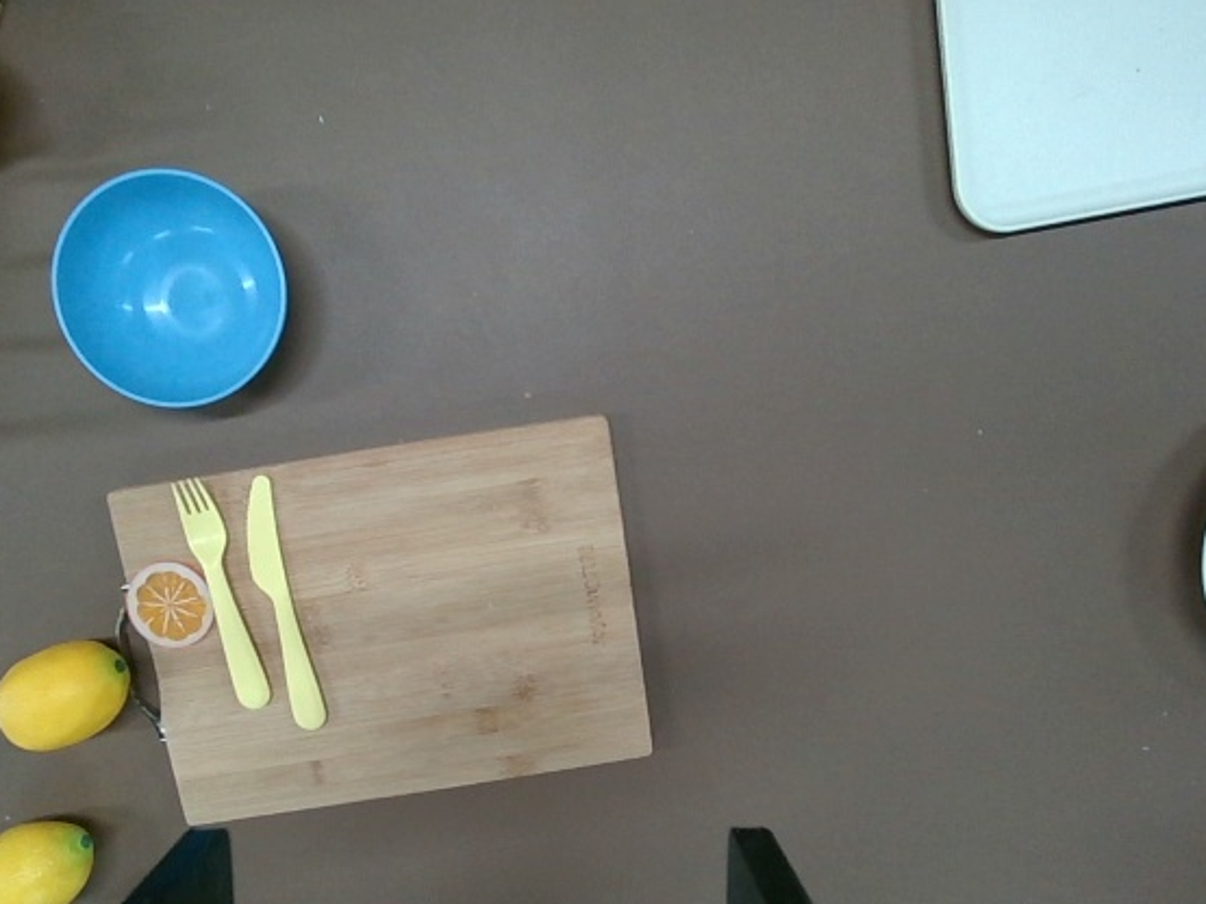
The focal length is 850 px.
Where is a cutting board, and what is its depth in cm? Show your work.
Position in the image: (444, 620)
Edges: (140, 662), (631, 583)
Span in pixels = √((631 - 140)² + (662 - 583)²) = 497 px
Real span ≈ 33.8 cm
Distance = focal length × real span / span in pixels = 850 × 33.8 / 497 = 57.8 cm
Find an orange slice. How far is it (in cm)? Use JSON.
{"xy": [172, 607], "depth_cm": 55.2}
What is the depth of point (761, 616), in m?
0.584
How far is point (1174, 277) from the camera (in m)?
0.558
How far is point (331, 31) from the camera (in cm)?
51.5
